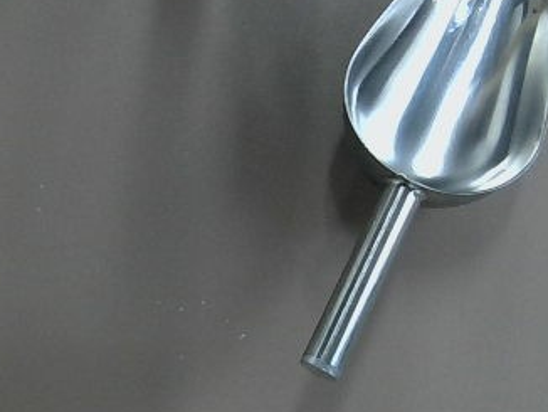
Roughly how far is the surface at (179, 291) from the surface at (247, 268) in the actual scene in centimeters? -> 3.6
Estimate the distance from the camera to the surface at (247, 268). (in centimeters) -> 38.8
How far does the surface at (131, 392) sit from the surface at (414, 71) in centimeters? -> 20.8
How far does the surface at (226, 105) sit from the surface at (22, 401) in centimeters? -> 18.0
